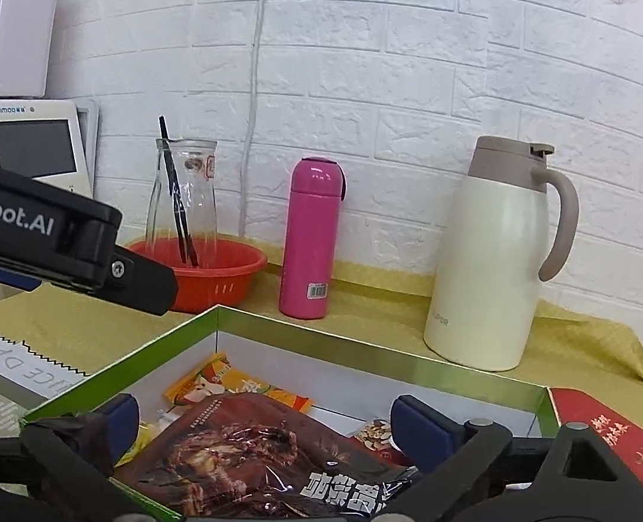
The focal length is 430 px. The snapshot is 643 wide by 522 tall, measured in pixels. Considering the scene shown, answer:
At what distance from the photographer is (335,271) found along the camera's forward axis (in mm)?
609

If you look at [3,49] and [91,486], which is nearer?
[91,486]

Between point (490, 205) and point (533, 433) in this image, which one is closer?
point (533, 433)

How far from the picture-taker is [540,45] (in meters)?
0.484

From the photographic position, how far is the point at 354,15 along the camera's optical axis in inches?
21.18

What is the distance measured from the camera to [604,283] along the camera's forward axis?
0.522 m

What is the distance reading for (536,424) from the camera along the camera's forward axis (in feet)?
0.918

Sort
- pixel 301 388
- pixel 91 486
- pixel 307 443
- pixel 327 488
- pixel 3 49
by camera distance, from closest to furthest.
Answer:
1. pixel 91 486
2. pixel 327 488
3. pixel 307 443
4. pixel 301 388
5. pixel 3 49

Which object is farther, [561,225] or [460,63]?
[460,63]

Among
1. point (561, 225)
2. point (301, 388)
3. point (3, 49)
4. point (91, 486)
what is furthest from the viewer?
point (3, 49)

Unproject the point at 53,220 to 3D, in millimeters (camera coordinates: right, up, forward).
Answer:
(-56, 10, 81)

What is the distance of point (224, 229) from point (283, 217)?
9.6 centimetres

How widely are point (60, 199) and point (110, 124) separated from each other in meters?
0.692

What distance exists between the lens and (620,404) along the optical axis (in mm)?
403

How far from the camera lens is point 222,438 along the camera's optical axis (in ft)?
0.683

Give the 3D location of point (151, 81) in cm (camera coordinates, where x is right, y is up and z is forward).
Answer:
(-26.3, 29.4, 62.8)

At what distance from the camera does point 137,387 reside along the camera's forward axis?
26.7 cm

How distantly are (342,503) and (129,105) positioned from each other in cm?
68.3

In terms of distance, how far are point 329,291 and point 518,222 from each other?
0.921ft

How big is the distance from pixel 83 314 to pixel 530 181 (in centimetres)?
51.8

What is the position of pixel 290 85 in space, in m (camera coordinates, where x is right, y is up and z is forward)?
(-0.038, 0.246, 0.582)

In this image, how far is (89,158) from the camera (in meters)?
0.668

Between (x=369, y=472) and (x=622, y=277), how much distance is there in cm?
52.2
